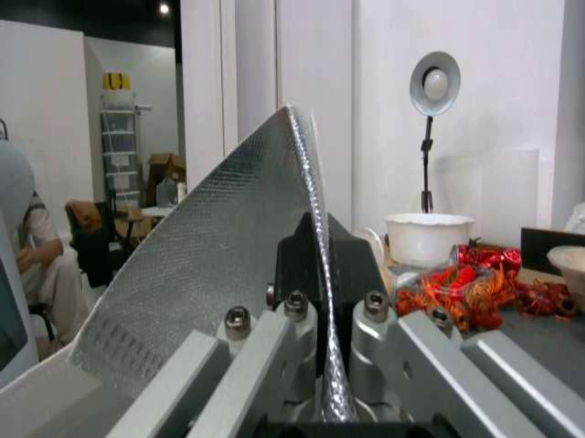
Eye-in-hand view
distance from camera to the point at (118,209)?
3.44 meters
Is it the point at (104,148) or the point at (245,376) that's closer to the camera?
the point at (245,376)
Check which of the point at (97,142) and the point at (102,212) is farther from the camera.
the point at (97,142)
